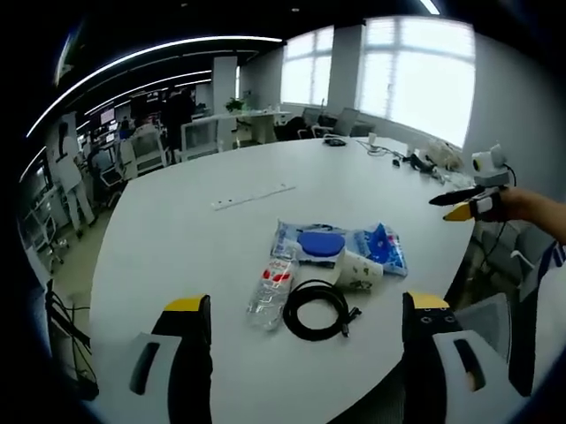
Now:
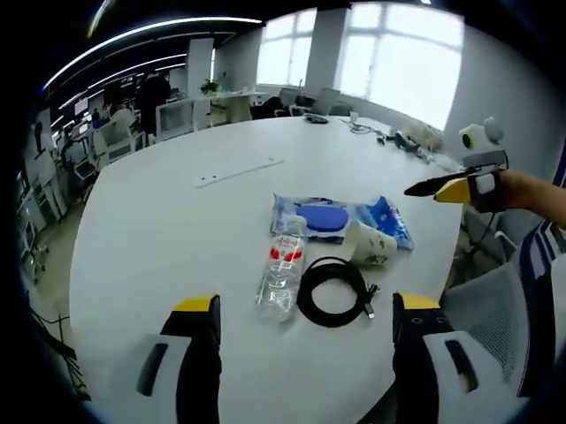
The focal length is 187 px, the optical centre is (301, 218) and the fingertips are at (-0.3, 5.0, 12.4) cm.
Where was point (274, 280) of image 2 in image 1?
[263, 296]
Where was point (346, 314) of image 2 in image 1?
[325, 331]
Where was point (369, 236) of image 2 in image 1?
[353, 263]
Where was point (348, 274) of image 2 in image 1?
[332, 296]
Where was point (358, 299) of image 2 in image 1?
[339, 318]
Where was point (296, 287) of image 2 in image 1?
[282, 303]
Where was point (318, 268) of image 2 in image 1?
[305, 290]
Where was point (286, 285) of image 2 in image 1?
[272, 301]
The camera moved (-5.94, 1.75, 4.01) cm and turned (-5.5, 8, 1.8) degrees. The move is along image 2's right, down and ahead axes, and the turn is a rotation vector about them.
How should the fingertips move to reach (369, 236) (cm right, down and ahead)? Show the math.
Same point in image 1: (353, 263)
Lens distortion: small
Corrected for the turn = (353, 263) rotated by (5.5, -8, -1.8) degrees = (326, 242)
Disparity in x = 326 − 369 = -43 px
Pixels from centre = 326 − 301 = 25 px
Depth = (focal length × move right − pixels from centre × move ahead) ÷ disparity = (187 × (-5.94) − 25 × 4.01) ÷ (-43) = (-1110.78 − 100.25) ÷ (-43) = -1211.03 ÷ (-43) = 28.2 cm
Right of the camera ≈ 10.7 cm
Down from the camera ≈ 2.8 cm
From the fingertips = (right, down, depth) − fingertips = (10.7, 2.8, 28.2) − (-0.3, 5.0, 12.4) = (11.0, -2.2, 15.8) cm
Between the fingers? no
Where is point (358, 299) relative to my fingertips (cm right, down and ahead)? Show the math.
Same point in image 1: (339, 318)
Lens distortion: large, but it has little effect on this depth
Corrected for the turn = (339, 318) rotated by (5.5, -8, -1.8) degrees = (314, 294)
Disparity in x = 314 − 358 = -44 px
Pixels from centre = 314 − 301 = 13 px
Depth = (focal length × move right − pixels from centre × move ahead) ÷ disparity = (187 × (-5.94) − 13 × 4.01) ÷ (-44) = (-1110.78 − 52.13) ÷ (-44) = -1162.91 ÷ (-44) = 26.4 cm
Right of the camera ≈ 8.9 cm
Down from the camera ≈ 12.6 cm
From the fingertips = (right, down, depth) − fingertips = (8.9, 12.6, 26.4) − (-0.3, 5.0, 12.4) = (9.2, 7.6, 14.0) cm
Between the fingers? no
